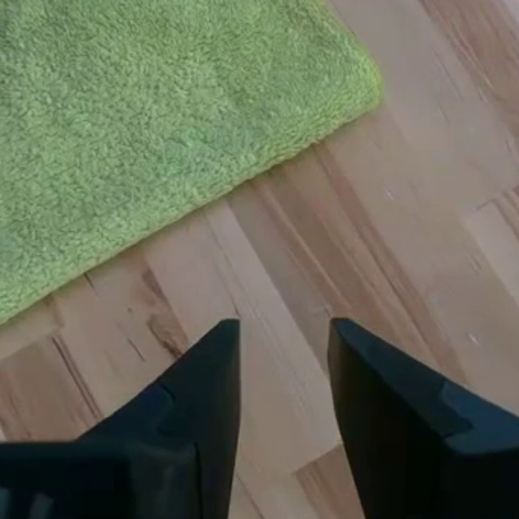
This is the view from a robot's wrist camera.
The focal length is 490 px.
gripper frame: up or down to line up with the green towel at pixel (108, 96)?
up
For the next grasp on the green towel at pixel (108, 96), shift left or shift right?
left
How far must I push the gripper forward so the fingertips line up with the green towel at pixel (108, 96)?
15.2 centimetres
